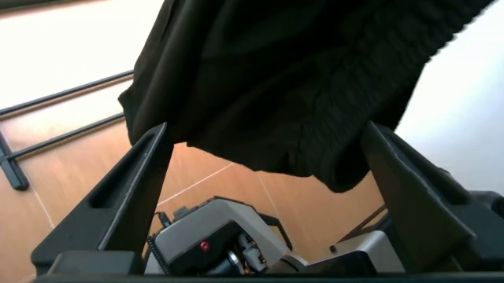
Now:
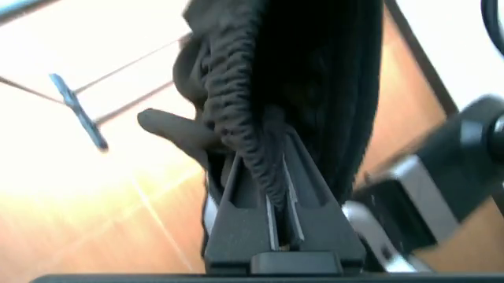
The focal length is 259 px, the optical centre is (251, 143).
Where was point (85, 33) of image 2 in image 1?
[19, 52]
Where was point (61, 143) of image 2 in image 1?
out of view
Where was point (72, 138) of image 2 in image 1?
out of view
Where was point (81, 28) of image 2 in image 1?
[15, 46]
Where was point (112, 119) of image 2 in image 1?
[38, 152]
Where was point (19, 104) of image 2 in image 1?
out of view
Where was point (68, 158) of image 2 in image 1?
out of view
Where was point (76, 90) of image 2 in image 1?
out of view
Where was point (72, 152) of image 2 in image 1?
out of view
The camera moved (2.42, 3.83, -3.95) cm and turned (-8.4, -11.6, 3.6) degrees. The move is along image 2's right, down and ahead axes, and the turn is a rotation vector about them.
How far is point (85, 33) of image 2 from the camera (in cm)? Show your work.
Match in image 1: (19, 52)
Lens distortion: small
Corrected for the turn = (19, 52) rotated by (8.4, 11.6, -3.6) degrees = (85, 36)
Disparity in y = 36 − 33 = 3 px, too small to triangulate
Depth by eye ≈ 135.6 cm
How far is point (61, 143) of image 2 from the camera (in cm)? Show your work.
Match in image 1: out of view, so can't triangulate
Depth by eye ≈ 130.3 cm
